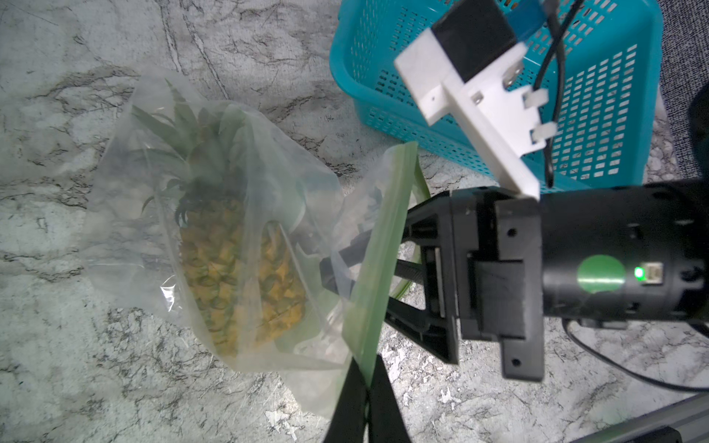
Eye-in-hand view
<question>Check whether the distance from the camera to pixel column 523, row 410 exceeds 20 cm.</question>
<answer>yes</answer>
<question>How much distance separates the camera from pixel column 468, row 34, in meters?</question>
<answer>roughly 0.111 m</answer>
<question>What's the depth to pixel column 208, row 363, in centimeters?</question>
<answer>roughly 26.9 cm</answer>
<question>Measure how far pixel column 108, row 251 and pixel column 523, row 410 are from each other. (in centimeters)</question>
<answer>roughly 52.5 cm</answer>
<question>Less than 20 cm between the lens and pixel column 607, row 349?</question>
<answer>no</answer>
